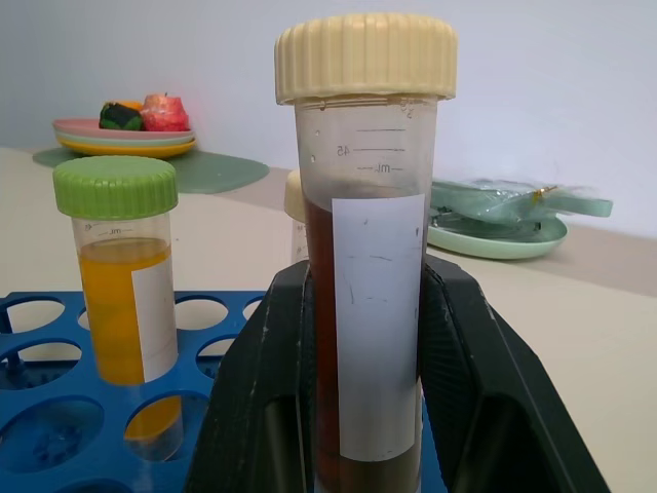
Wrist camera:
The depth at the orange tube at (x=120, y=267) is 11.7 centimetres.
Along the optical axis, pixel (x=112, y=336) is offset behind pixel (x=416, y=74) by 5.9 centimetres.
Pixel (x=144, y=262) is at a depth of 12.0 centimetres.
Pixel (x=85, y=262) has a depth from the camera of 11.8 centimetres.
Between pixel (x=70, y=381) and pixel (x=468, y=319), the nearer to the camera turns out to be pixel (x=468, y=319).
